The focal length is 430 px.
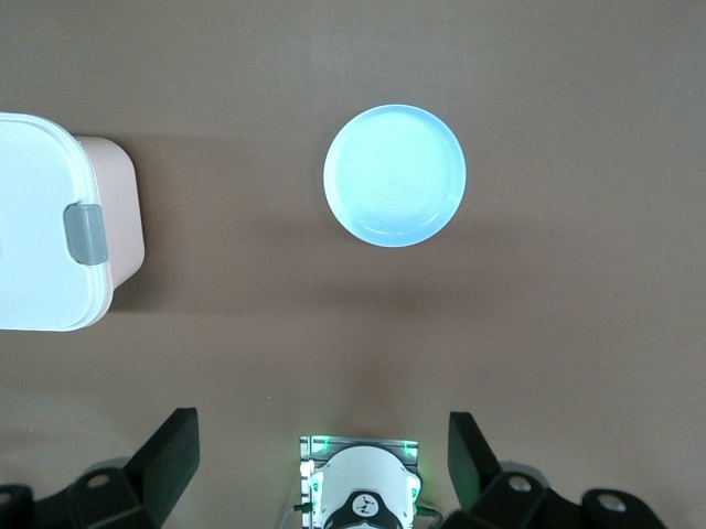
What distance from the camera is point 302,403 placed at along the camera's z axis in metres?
0.694

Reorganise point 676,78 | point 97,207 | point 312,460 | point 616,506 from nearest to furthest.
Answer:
point 616,506, point 97,207, point 676,78, point 312,460

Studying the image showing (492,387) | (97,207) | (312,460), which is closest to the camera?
(97,207)

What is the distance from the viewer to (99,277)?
469 millimetres

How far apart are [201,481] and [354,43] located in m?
0.749

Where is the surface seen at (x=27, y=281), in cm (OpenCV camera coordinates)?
(-36.6, 1.7, 47.1)

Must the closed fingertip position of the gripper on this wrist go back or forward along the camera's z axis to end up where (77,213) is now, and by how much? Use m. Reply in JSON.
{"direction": "forward", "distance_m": 0.279}

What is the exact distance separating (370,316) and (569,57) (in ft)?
1.407

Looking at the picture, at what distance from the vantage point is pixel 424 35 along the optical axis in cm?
52.0

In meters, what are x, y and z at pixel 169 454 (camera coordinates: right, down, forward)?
(-0.056, 0.056, 0.126)

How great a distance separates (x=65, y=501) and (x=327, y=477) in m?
0.638

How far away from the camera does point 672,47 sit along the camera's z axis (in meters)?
0.514

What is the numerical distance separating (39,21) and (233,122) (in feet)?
0.868

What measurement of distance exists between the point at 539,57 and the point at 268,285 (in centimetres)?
47.0

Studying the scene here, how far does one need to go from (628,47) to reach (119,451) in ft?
3.208

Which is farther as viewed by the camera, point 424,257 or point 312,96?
point 424,257

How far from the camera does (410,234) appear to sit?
0.590 m

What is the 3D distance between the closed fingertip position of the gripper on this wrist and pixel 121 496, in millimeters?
77

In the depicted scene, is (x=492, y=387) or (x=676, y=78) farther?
(x=492, y=387)

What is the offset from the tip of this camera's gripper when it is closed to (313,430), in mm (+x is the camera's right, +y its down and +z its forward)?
(-59, 214, 546)

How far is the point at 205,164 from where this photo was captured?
580mm

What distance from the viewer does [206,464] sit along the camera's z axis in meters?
0.742

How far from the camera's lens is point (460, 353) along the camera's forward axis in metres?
0.654

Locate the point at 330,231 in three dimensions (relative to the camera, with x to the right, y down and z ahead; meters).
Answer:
(-0.036, -0.048, 0.602)

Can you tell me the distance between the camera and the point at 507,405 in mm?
679

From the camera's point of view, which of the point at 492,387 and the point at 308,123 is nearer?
the point at 308,123

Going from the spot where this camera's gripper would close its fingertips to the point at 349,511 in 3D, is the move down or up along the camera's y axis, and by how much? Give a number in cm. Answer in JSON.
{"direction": "down", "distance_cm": 28.3}
